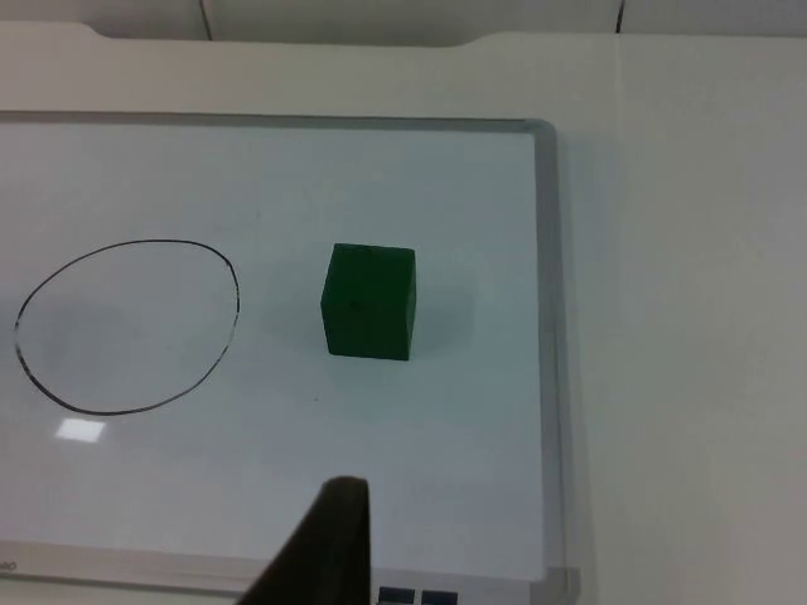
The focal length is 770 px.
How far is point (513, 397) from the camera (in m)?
0.449
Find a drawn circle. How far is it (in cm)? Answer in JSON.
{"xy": [127, 328], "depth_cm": 49.8}
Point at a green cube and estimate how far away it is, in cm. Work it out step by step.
Location: (368, 295)
Edges: (364, 357), (372, 246)
Size in pixels = sqrt((372 - 364)**2 + (357 - 246)**2) = 111 px
Actual size ~ 6.7 cm
Distance = focal length * actual size / size in pixels = 770 * 6.7 / 111 = 46.5 cm
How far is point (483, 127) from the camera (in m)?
0.614
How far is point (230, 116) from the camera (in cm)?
64.2
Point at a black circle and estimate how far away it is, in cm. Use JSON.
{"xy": [48, 393], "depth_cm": 46.8}
